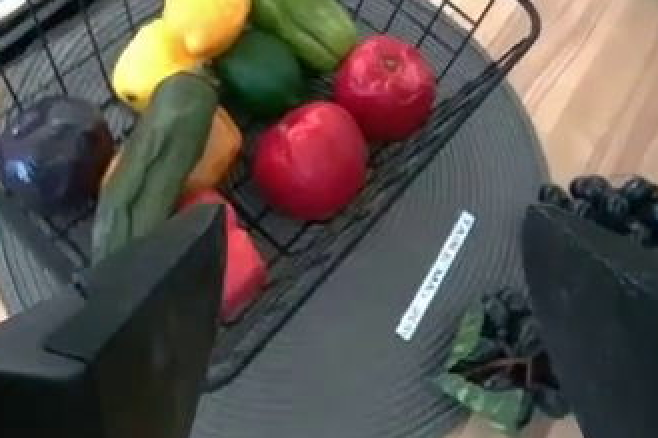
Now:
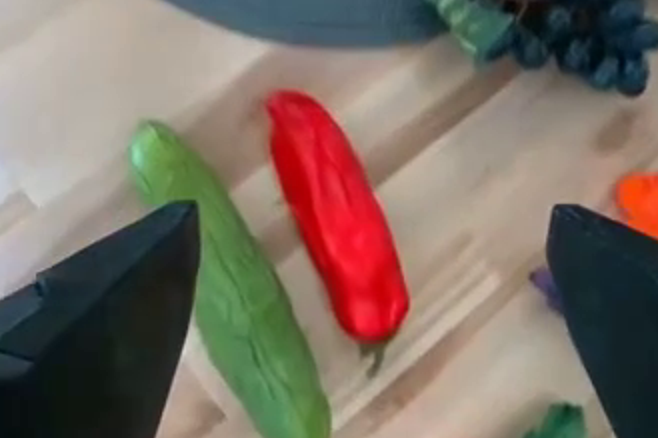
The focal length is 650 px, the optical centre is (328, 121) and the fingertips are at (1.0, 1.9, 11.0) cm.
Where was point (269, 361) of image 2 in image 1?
out of view
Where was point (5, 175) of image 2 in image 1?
out of view
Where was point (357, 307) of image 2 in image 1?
out of view
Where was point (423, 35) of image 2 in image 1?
[456, 419]
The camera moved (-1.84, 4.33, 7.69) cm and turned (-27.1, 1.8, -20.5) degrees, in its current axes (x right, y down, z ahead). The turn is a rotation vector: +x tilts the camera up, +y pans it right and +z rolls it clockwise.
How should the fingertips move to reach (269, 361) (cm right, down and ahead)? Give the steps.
Match in image 1: out of view, so can't triangulate
Depth ≈ 27.7 cm
Right of the camera = (x − centre x) × depth / focal length = (269 − 328) × 27.7 / 650 = -2.5 cm
Down from the camera = (y − centre y) × depth / focal length = (361 − 121) × 27.7 / 650 = 10.2 cm
From the fingertips = (right, down, depth) − fingertips = (-2.5, 10.2, 27.7) − (1.0, 1.9, 11.0) = (-3.5, 8.3, 16.7) cm
If I closed now, would that point be between the fingertips? no
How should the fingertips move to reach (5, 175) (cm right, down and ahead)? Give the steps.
Match in image 1: out of view, so can't triangulate
Depth ≈ 27.2 cm
Right of the camera = (x − centre x) × depth / focal length = (5 − 328) × 27.2 / 650 = -13.5 cm
Down from the camera = (y − centre y) × depth / focal length = (175 − 121) × 27.2 / 650 = 2.3 cm
From the fingertips = (right, down, depth) − fingertips = (-13.5, 2.3, 27.2) − (1.0, 1.9, 11.0) = (-14.5, 0.4, 16.2) cm
If I closed now, would that point be between the fingertips? no
